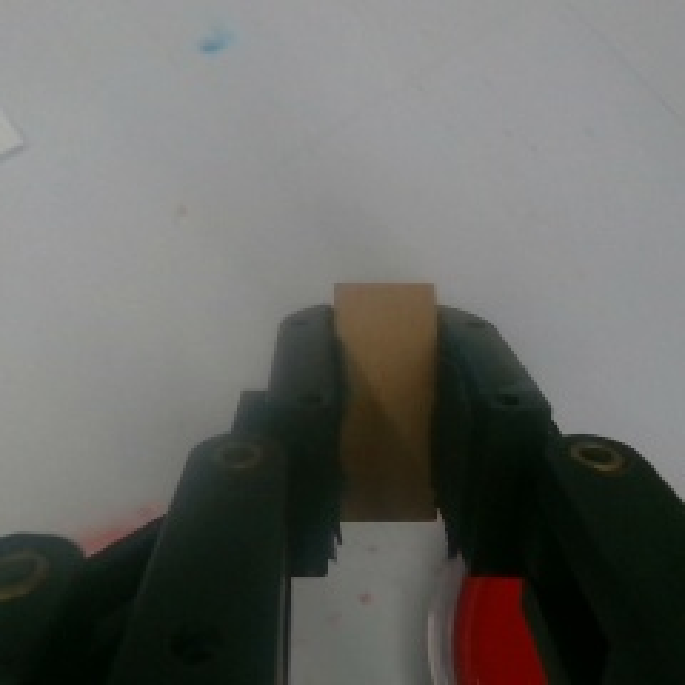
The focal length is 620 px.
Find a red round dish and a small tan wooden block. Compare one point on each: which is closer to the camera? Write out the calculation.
Red round dish: pixel (492, 635), depth ~ 15.0 cm
Small tan wooden block: pixel (383, 398), depth ~ 9.7 cm
Comparison: 9.7 < 15.0
Answer: small tan wooden block
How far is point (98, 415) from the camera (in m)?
0.16
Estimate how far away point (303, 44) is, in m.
0.20
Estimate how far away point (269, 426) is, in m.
0.08
